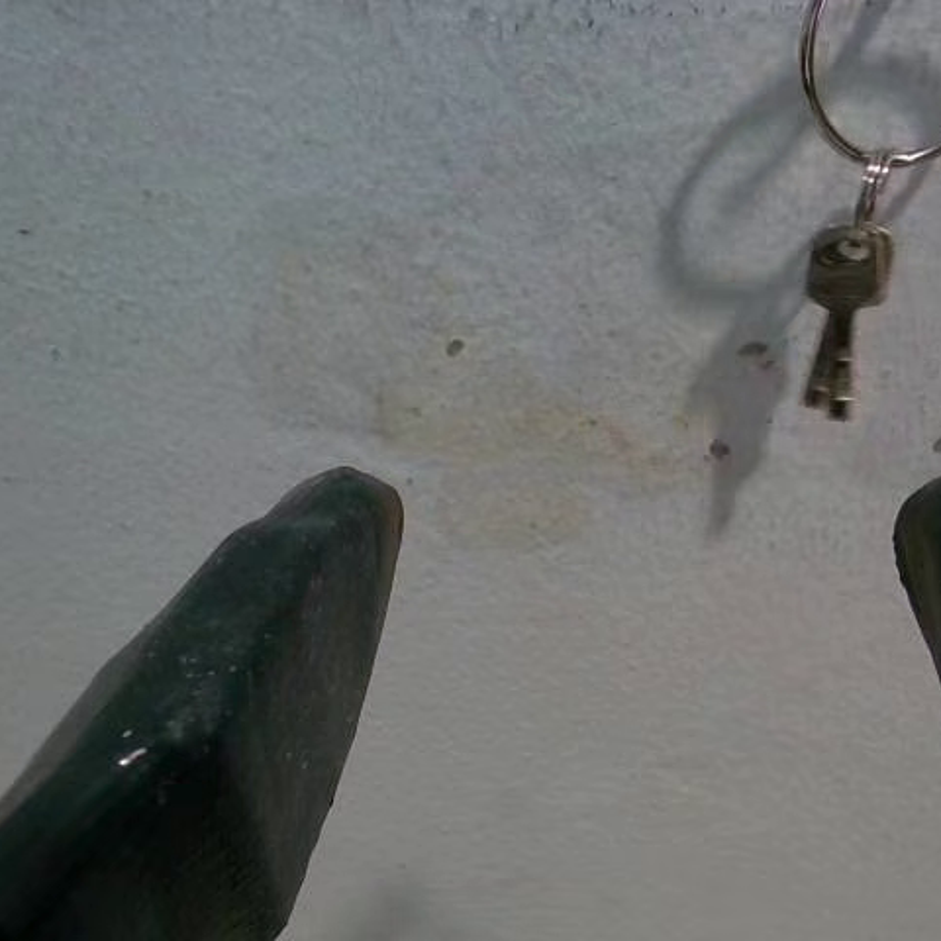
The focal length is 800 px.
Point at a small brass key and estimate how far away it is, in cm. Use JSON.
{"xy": [849, 259], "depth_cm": 15.3}
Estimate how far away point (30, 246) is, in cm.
16.0
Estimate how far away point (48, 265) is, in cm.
16.2
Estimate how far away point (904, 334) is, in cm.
16.1
